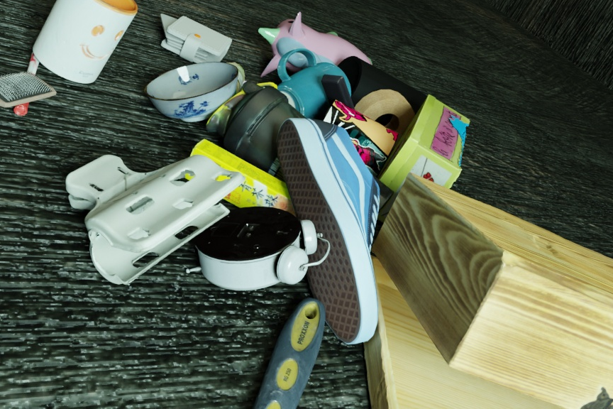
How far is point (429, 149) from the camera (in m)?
0.836
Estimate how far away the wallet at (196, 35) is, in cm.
99.3
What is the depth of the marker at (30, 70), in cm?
71.5
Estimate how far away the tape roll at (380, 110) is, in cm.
97.6
